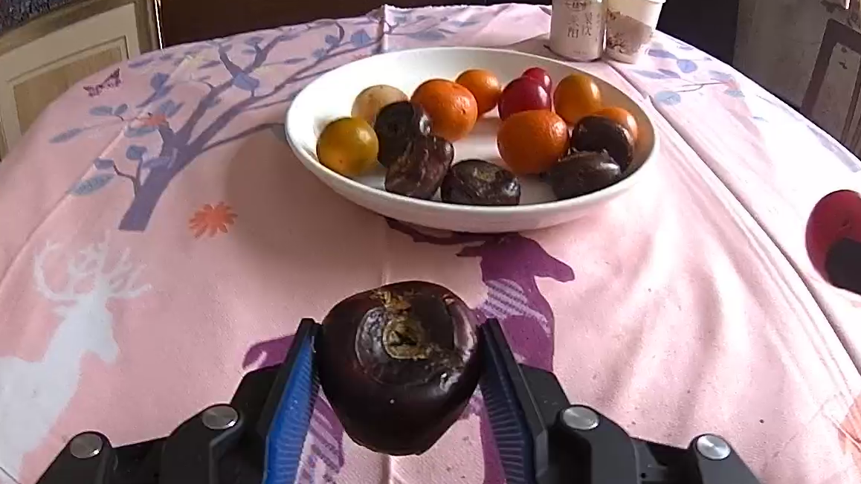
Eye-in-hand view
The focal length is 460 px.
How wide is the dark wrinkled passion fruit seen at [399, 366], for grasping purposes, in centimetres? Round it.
Around 4 cm.
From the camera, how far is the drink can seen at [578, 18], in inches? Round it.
Around 17 in.
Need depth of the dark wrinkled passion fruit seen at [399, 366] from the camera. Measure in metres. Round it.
Around 0.10 m.
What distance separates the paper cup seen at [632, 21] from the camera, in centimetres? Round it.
Around 43 cm.
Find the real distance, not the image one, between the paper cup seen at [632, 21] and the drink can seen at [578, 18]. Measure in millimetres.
Around 66 mm.
